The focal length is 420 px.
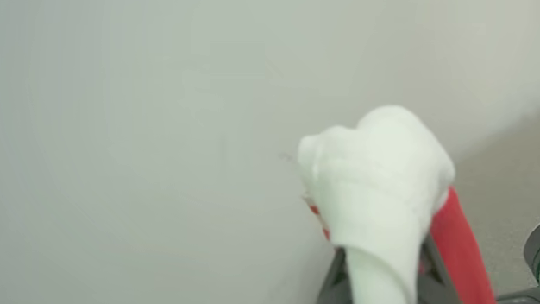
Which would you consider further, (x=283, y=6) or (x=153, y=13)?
(x=283, y=6)

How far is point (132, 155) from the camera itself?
1.872 feet

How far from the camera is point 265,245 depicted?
27.46 inches

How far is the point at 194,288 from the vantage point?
0.643 meters

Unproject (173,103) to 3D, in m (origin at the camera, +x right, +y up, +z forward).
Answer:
(-0.117, 0.061, 0.586)

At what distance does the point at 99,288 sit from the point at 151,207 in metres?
0.117

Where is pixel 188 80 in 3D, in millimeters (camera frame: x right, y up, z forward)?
(-100, 91, 592)

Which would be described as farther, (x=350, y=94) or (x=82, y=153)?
(x=350, y=94)

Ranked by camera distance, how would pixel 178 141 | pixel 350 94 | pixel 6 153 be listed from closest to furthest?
pixel 6 153, pixel 178 141, pixel 350 94

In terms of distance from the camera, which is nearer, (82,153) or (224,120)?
(82,153)

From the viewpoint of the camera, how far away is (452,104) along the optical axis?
89.8 cm

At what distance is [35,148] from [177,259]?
219 millimetres

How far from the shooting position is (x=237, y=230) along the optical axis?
26.26 inches

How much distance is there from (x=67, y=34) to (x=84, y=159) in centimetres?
13.7

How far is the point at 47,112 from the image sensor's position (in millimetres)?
519

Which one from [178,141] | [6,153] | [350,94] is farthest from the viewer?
[350,94]

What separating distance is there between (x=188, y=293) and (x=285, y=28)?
412 mm

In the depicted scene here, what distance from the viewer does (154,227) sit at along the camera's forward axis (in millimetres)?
600

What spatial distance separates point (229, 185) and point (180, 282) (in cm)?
15.4

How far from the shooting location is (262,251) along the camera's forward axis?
69.9 centimetres

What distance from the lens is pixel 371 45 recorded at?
74.3 centimetres

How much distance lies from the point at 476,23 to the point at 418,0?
0.206 meters

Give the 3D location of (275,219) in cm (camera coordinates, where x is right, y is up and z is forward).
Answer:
(1.0, -11.1, 70.1)
